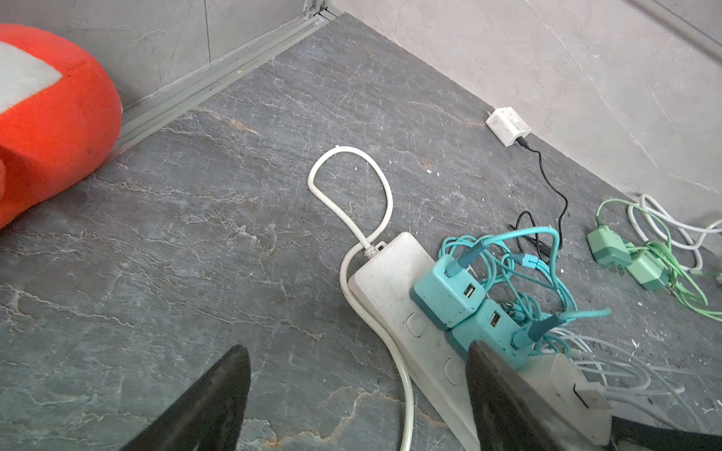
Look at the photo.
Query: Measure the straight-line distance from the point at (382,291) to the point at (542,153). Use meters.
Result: It's about 0.463 metres.
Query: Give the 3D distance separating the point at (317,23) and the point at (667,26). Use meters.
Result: Somewhere around 0.562 metres.
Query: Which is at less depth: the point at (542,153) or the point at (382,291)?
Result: the point at (382,291)
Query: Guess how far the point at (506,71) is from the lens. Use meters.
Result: 0.508 metres from the camera.
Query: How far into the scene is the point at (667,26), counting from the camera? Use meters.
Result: The camera is 0.393 metres from the point at (667,26).
